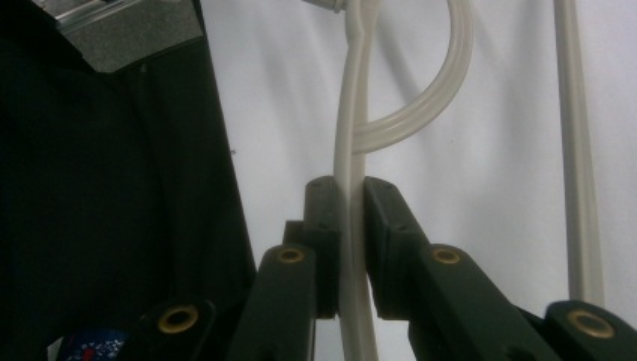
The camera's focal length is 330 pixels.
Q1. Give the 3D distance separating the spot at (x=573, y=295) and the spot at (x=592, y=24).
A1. Around 15.0 centimetres

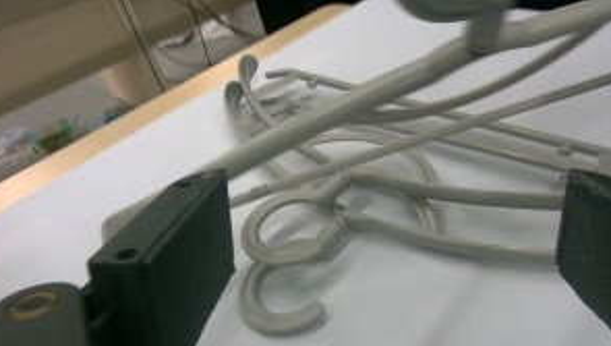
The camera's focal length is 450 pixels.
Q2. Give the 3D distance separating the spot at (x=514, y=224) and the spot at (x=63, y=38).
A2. Around 146.3 centimetres

